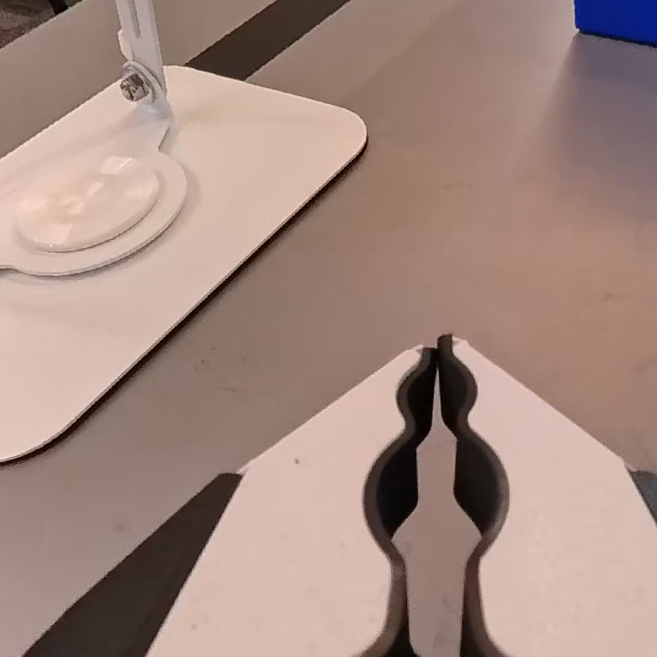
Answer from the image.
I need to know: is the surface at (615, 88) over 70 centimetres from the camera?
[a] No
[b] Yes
a
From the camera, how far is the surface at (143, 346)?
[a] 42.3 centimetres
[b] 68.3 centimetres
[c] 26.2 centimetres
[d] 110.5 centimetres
c
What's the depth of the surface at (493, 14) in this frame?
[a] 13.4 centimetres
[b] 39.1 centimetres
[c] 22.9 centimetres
b
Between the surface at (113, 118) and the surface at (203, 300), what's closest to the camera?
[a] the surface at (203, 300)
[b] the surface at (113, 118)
a
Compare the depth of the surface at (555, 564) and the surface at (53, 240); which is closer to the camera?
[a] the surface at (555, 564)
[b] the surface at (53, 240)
a
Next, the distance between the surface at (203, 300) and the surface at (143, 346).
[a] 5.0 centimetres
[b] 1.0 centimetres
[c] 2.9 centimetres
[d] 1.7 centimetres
c
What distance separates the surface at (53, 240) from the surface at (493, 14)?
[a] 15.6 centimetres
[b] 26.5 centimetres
b
